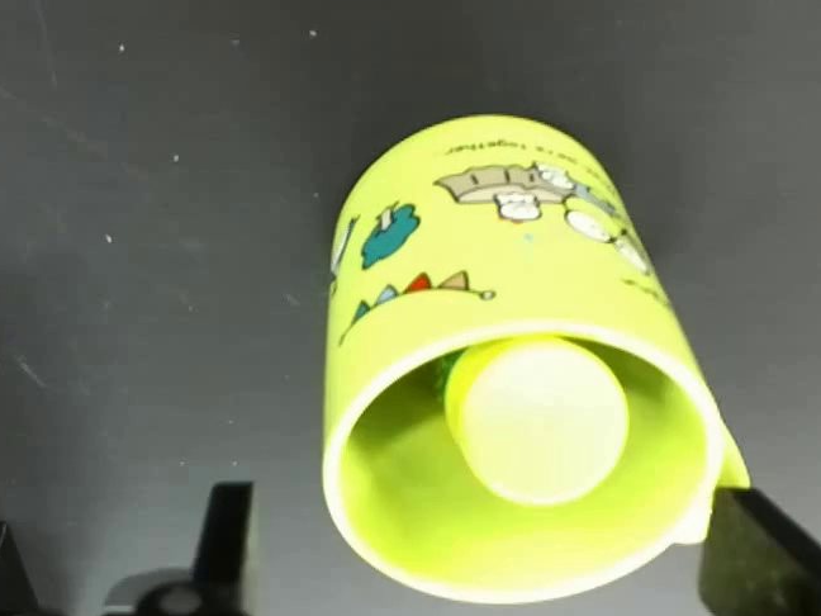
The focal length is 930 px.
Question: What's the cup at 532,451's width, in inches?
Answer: 3.2 in

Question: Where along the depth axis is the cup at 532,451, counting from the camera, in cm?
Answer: 17.4 cm

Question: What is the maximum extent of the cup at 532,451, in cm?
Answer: 12.6 cm

